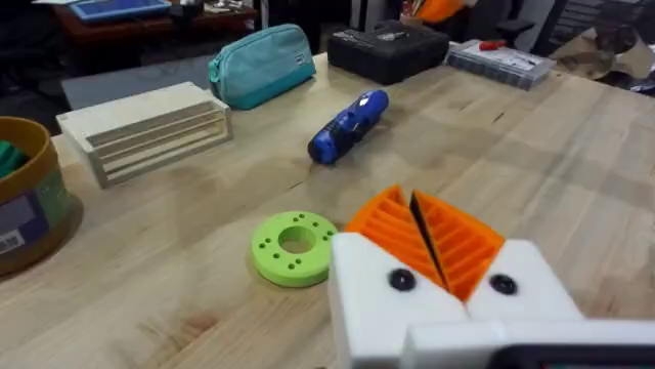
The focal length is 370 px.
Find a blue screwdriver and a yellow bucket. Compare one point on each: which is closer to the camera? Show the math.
Blue screwdriver: pixel (348, 127), depth ≈ 51.7 cm
Yellow bucket: pixel (26, 206), depth ≈ 31.6 cm
Comparison: 31.6 < 51.7
Answer: yellow bucket
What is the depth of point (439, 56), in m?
0.82
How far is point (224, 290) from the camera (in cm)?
33.9
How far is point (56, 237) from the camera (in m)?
0.36
